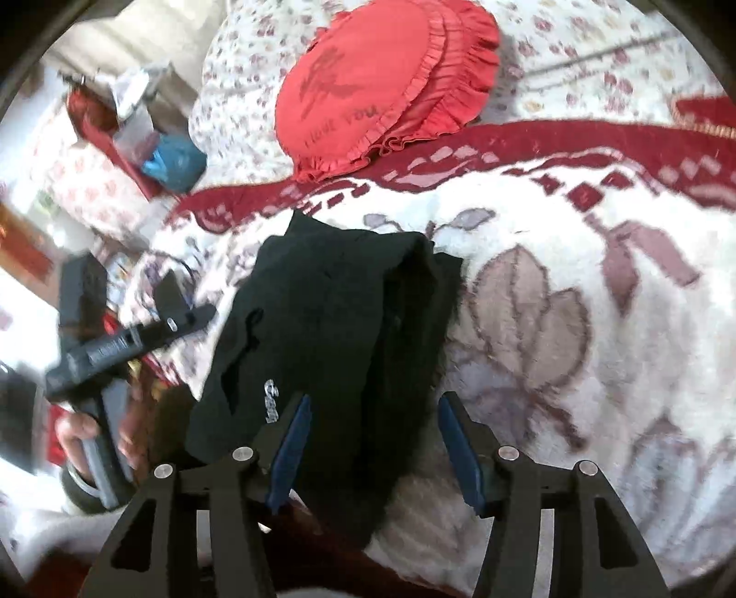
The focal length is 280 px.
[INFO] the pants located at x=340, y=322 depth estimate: 5.3 in
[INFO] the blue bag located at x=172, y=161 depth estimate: 30.4 in
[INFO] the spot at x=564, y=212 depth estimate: 5.3 in
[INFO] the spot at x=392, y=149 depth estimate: 11.6 in
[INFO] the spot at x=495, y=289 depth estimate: 5.5 in
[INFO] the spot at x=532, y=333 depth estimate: 4.9 in
